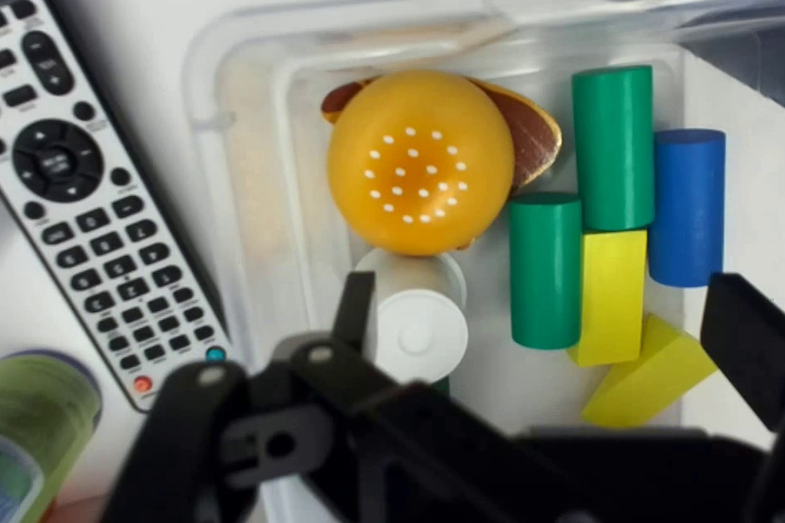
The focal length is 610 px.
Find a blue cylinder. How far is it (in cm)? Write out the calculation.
Position in the image: (688, 208)
Opposite edges: (685, 288), (688, 129)
Span in pixels = √((688 - 685)² + (288 - 129)²) = 159 px
Actual span ≈ 6.4 cm
Depth = focal length · actual span / span in pixels = 610 · 6.4 / 159 = 24.6 cm
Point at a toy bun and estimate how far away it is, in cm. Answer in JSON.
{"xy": [419, 166], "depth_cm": 21.0}
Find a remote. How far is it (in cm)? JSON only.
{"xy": [57, 161], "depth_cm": 20.8}
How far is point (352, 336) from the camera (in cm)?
12.5
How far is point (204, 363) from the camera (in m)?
0.109
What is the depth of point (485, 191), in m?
0.217
